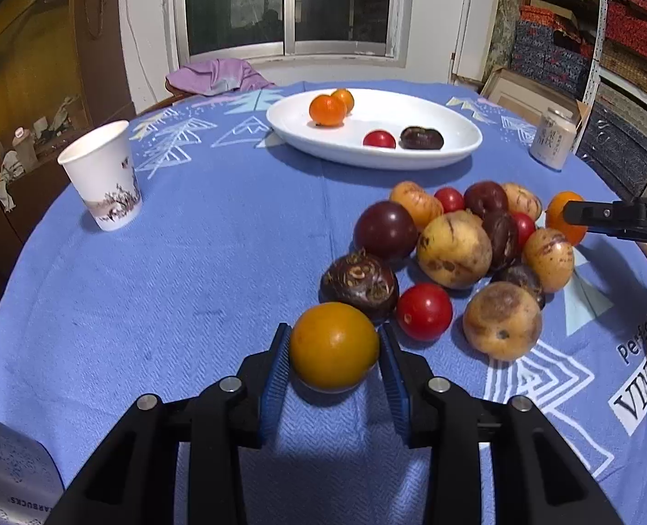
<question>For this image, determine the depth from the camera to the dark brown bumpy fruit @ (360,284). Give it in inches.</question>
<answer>5.6</answer>
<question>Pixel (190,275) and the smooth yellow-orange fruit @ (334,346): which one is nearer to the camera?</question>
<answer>smooth yellow-orange fruit @ (334,346)</answer>
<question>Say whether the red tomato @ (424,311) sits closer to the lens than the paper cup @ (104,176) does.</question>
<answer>Yes</answer>
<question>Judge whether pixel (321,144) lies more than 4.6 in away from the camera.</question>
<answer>Yes</answer>
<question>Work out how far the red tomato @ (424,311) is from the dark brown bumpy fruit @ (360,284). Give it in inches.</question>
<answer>1.4</answer>
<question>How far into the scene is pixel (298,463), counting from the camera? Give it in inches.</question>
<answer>3.9</answer>
